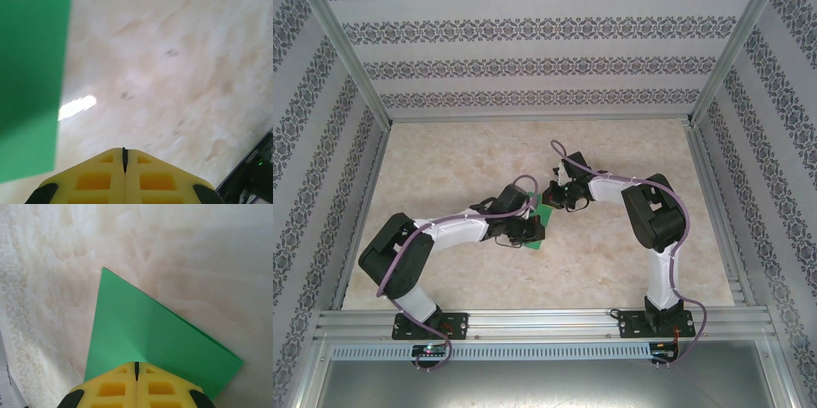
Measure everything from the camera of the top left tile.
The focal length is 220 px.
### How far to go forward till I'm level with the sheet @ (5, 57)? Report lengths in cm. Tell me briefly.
Approx. 2.2 centimetres.

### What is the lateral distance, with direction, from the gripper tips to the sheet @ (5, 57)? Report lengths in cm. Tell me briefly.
Roughly 5.4 centimetres to the left for the sheet @ (5, 57).

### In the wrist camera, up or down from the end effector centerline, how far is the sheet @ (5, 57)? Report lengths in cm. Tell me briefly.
The sheet @ (5, 57) is 3.9 centimetres up.

